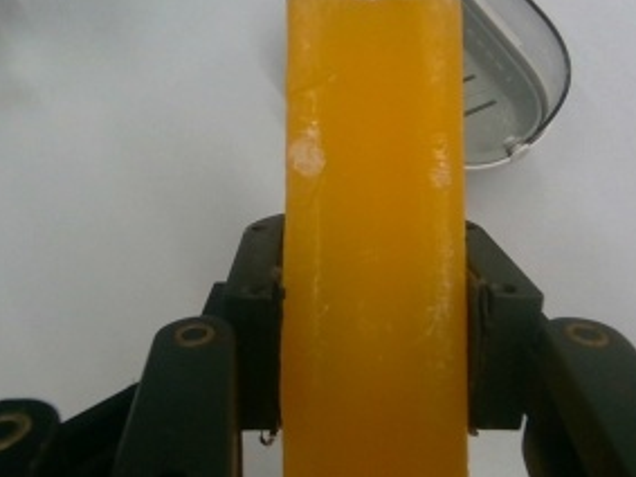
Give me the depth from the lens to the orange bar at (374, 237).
Roughly 3.2 inches
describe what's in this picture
A black two-jaw gripper holds a waxy orange bar upright in the frame, with a clear-rimmed grey dish or case partly hidden behind it on a plain whitish surface.
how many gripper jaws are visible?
Two jaws are visible, one on each side.
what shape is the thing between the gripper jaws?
It's a long, straight-sided rectangular bar.
